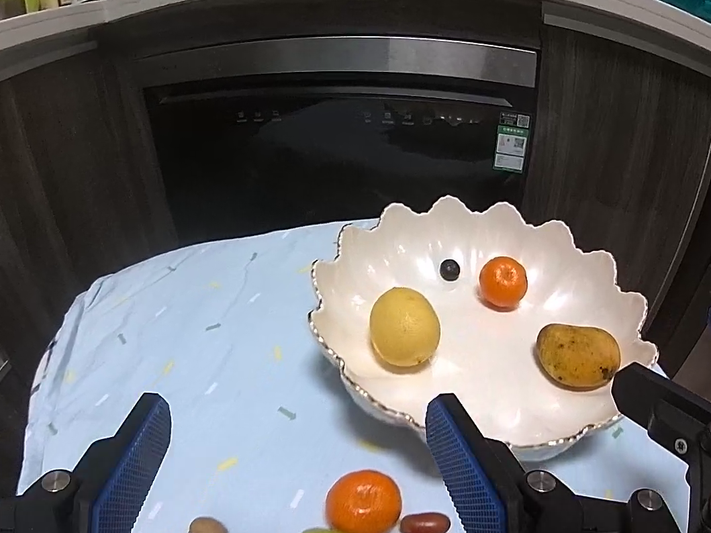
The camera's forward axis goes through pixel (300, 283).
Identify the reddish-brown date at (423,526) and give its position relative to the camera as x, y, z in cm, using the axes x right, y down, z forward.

(7.6, 14.2, 21.2)

